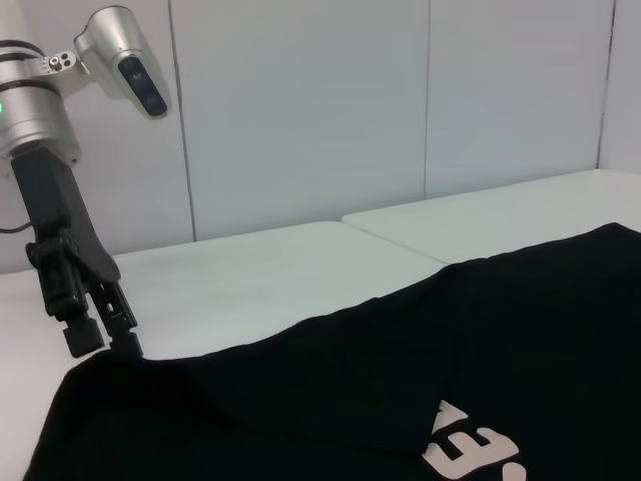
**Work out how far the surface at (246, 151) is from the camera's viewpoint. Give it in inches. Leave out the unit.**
32.9

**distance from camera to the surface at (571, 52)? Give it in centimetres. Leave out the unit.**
106.1

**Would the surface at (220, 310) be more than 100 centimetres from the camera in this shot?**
No

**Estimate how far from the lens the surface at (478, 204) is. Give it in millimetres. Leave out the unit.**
956

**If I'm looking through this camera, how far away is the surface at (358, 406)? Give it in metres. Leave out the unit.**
0.405

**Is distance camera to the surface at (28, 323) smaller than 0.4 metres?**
No

